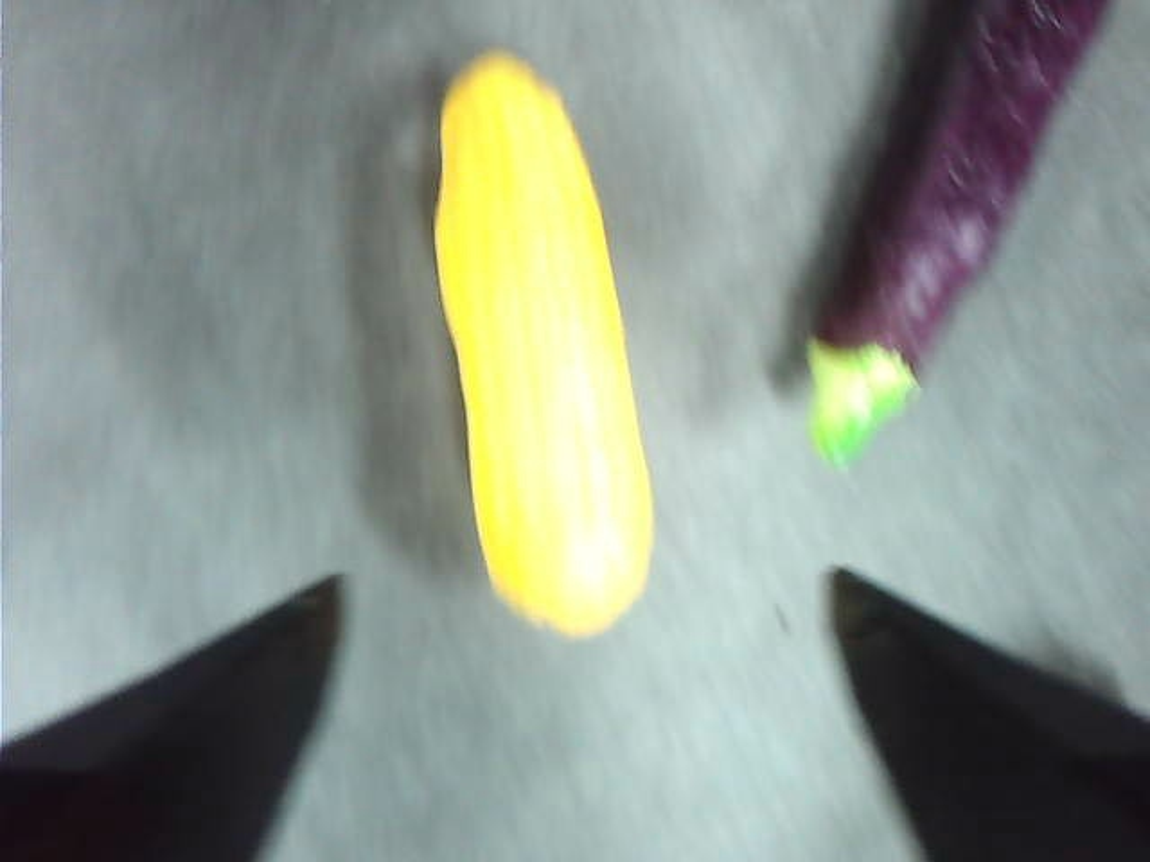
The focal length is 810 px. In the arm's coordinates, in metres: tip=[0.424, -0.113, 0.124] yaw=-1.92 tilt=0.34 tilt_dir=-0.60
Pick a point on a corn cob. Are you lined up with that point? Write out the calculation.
Corn cob: pixel (541, 458)
Where the gripper would land: (567, 543)
Offset right in the picture: about -0.006 m
Offset up in the picture: about 0.020 m
Picture right, in the arm's axes = (cos(yaw), sin(yaw)) = (cos(-1.92), sin(-1.92)) = (-0.342, -0.940)
Picture up, in the arm's axes = (-sin(yaw), cos(yaw)) = (0.940, -0.342)
Move = offset right * picture right + offset up * picture up = -0.006 * (-0.342, -0.940) + 0.020 * (0.940, -0.342) = (0.021, -0.001) m
Goal = tip + move = (0.424, -0.113) + (0.021, -0.001) = (0.445, -0.114) m
Distance to move = sqrt(0.021^2 + (-0.001)^2) = 0.021 m
Lined up (within 0.02 m)? 0.021 >= 0.02, so no
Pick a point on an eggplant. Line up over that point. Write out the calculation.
Eggplant: pixel (962, 189)
Where the gripper would land: (567, 543)
Offset right in the picture: about 0.103 m
Offset up in the picture: about 0.088 m
Picture right, in the arm's axes = (cos(yaw), sin(yaw)) = (cos(-1.92), sin(-1.92)) = (-0.342, -0.940)
Picture up, in the arm's axes = (-sin(yaw), cos(yaw)) = (0.940, -0.342)
Move = offset right * picture right + offset up * picture up = 0.103 * (-0.342, -0.940) + 0.088 * (0.940, -0.342) = (0.047, -0.127) m
Goal = tip + move = (0.424, -0.113) + (0.047, -0.127) = (0.471, -0.240) m
Distance to move = sqrt(0.047^2 + (-0.127)^2) = 0.135 m
Lined up before moving (within 0.02 m)? 0.135 >= 0.02, so no
